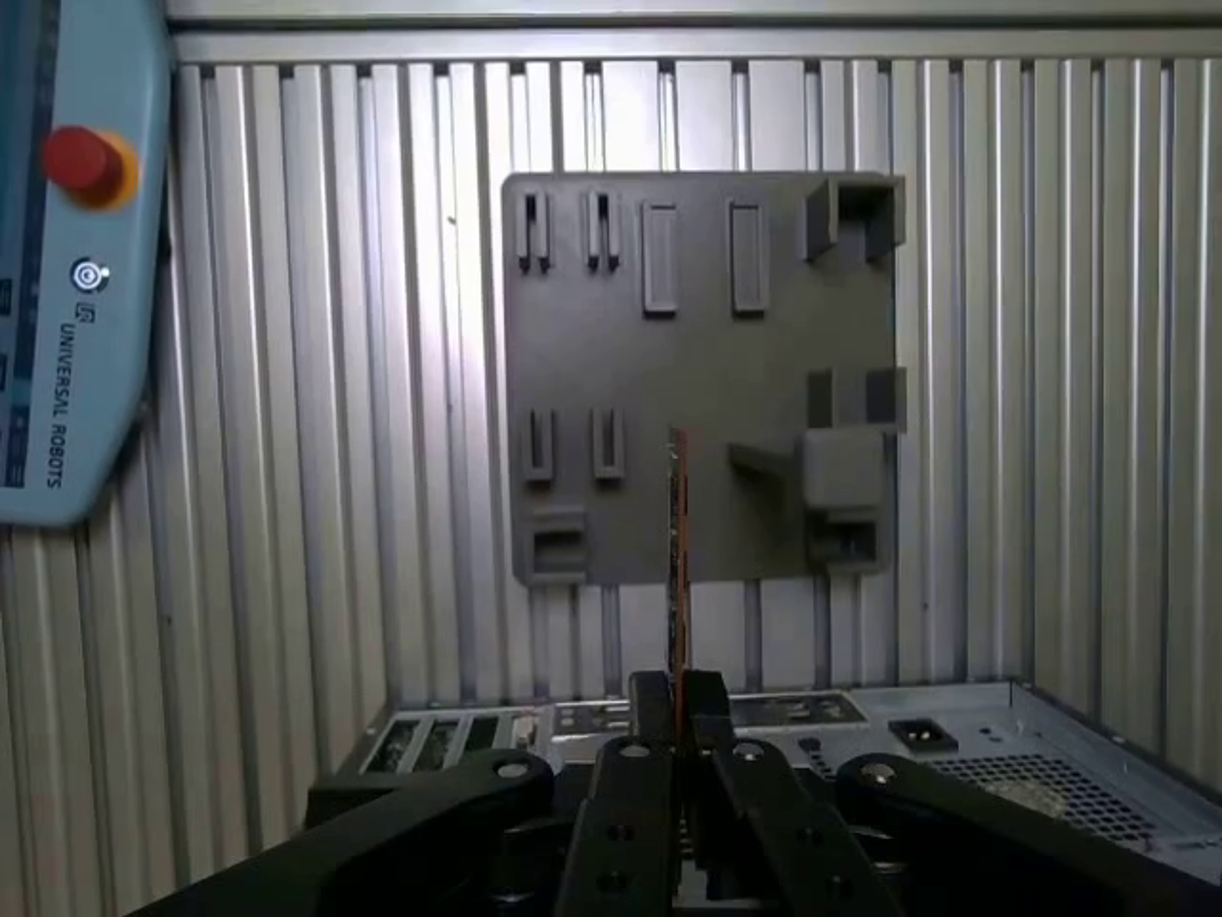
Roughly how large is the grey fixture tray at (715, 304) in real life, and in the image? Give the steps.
True size ≈ 21.4 cm
Opposite edges: (702, 175), (706, 580)
Size in pixels = √((706 − 702)² + (580 − 175)²) = 405 px
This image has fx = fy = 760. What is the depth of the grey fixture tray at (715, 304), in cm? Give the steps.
Distance from the camera = focal length × true size / size in pixels = 760 × 21.4 / 405 = 40.2 cm
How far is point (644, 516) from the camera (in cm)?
40.3
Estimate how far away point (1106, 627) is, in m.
0.427
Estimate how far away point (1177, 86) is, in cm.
41.2
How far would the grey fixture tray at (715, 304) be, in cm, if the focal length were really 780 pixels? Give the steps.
Distance from the camera = focal length × true size / size in pixels = 780 × 21.4 / 405 = 41.2 cm
